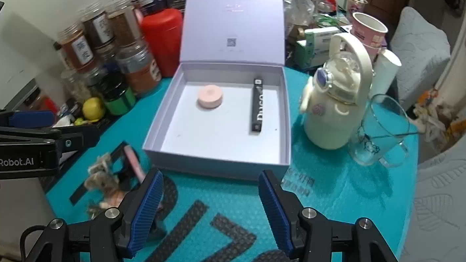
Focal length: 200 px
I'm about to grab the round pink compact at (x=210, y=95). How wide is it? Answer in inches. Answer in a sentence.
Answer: The breadth of the round pink compact at (x=210, y=95) is about 2 in.
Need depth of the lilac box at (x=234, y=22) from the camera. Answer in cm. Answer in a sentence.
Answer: In this image, the depth of the lilac box at (x=234, y=22) is roughly 40 cm.
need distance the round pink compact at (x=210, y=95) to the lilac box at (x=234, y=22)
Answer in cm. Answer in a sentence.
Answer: The round pink compact at (x=210, y=95) and the lilac box at (x=234, y=22) sit about 17 cm from each other.
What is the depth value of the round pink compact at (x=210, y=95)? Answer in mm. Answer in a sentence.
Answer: In camera coordinates, the round pink compact at (x=210, y=95) has a depth of 404 mm.
